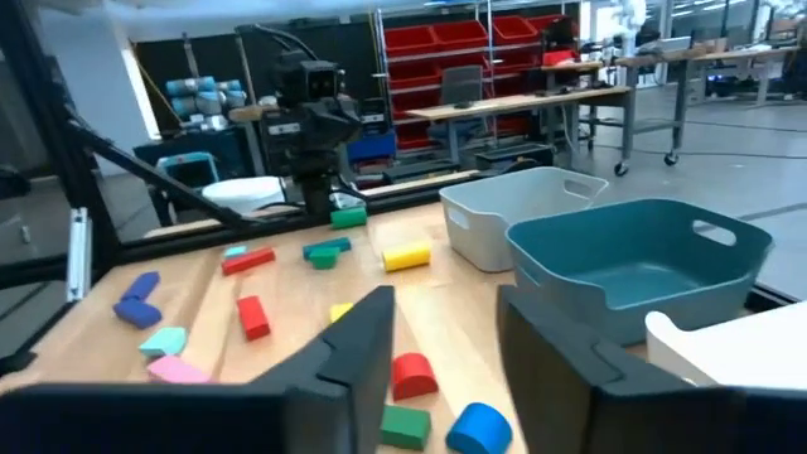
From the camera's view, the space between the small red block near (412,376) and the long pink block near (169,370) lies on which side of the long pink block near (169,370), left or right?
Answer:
right
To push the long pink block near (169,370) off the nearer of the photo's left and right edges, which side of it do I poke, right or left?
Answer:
right
